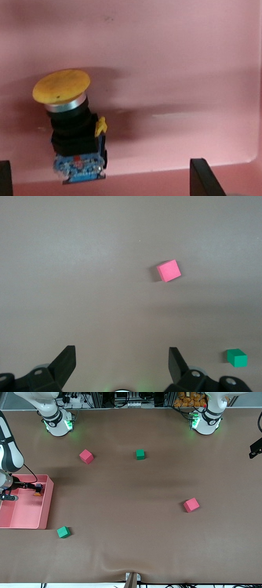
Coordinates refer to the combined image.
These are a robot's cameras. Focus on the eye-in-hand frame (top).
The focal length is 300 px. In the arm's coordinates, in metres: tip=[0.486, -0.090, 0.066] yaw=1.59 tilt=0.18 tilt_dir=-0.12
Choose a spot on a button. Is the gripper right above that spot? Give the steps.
Button: at (71, 125)
Going straight down, the gripper lands at: (108, 101)
Gap right in the picture: about -0.026 m
Gap up in the picture: about -0.006 m
Picture right, in the arm's axes = (cos(yaw), sin(yaw)) = (cos(1.59), sin(1.59)) = (-0.019, 1.000)
Picture up, in the arm's axes = (-sin(yaw), cos(yaw)) = (-1.000, -0.019)
Move = gap right * picture right + gap up * picture up = -0.026 * (-0.019, 1.000) + (-0.006) * (-1.000, -0.019) = (0.006, -0.026) m
Target = tip + move = (0.486, -0.090) + (0.006, -0.026) = (0.492, -0.116) m
Distance to move = sqrt(0.006^2 + (-0.026)^2) = 0.027 m
Lined up (within 0.02 m)? 0.027 >= 0.02, so no
